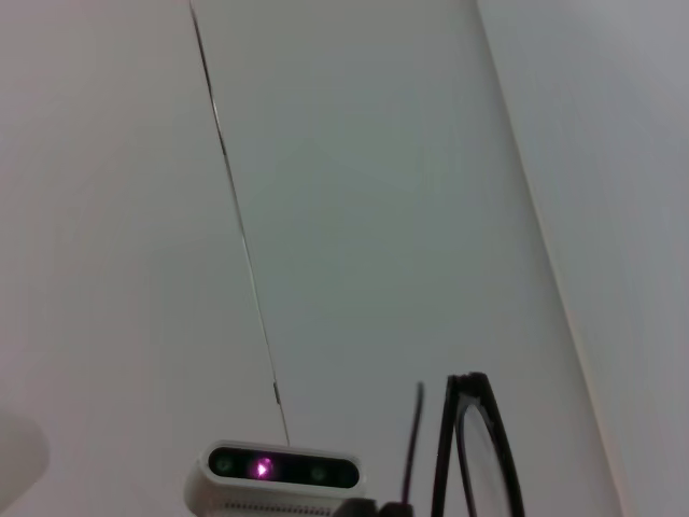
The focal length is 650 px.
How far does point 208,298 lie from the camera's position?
754mm

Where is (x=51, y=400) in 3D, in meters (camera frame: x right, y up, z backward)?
(-0.324, -0.151, -0.710)

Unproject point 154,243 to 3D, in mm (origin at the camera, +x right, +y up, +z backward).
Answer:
(-227, 19, -752)

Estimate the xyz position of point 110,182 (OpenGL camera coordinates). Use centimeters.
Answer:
(-27.6, 8.9, -75.1)

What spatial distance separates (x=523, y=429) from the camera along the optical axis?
2.611 ft

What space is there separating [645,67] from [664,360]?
297 millimetres

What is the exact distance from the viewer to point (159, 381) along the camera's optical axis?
731 mm

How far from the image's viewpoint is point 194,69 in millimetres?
776

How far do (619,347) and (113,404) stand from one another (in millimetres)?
570

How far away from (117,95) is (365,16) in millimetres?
313

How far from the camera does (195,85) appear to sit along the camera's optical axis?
0.775 metres

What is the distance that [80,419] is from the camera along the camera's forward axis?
2.335ft

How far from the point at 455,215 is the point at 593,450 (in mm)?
333

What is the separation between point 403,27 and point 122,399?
0.555m

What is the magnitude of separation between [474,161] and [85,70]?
0.476 m

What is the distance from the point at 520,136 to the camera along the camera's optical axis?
0.824m

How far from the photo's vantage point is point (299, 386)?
2.488ft

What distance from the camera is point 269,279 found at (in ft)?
2.523
